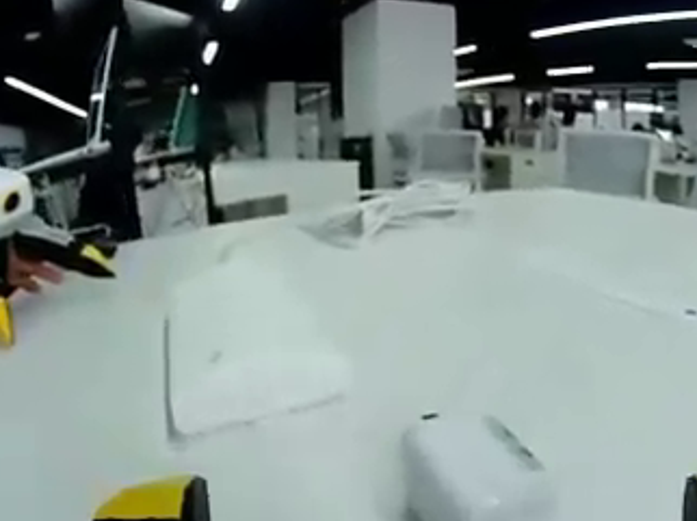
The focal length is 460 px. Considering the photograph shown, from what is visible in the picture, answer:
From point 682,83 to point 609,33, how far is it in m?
1.045

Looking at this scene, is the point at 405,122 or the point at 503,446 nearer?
the point at 503,446

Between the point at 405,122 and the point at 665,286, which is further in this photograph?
the point at 405,122

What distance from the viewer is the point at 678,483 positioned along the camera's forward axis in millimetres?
128

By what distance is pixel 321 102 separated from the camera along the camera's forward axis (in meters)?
5.585

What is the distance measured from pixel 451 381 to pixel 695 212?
0.737 m

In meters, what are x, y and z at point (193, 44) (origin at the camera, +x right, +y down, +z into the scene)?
(-0.707, -0.920, 1.751)

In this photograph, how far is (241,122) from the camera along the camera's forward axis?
5.395m

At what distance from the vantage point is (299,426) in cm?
21.1

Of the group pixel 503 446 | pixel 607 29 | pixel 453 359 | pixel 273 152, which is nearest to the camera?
pixel 503 446

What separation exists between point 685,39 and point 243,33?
17.154 feet

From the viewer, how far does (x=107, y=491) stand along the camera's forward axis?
0.548ft

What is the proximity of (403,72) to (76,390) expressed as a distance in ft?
15.447

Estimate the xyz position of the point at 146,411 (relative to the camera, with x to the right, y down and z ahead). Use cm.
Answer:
(-11.8, 8.2, 23.3)

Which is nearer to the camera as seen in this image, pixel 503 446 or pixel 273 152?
pixel 503 446

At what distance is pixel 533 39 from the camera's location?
4.786 metres

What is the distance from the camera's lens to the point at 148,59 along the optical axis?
1.656 meters

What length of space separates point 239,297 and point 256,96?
5.664m

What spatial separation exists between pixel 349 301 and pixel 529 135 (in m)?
4.374

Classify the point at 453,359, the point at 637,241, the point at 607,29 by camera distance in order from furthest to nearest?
the point at 607,29 → the point at 637,241 → the point at 453,359

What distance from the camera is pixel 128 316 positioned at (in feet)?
1.283

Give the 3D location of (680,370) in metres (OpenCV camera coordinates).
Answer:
(0.185, 0.062, 0.204)

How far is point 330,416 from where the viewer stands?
0.218 m
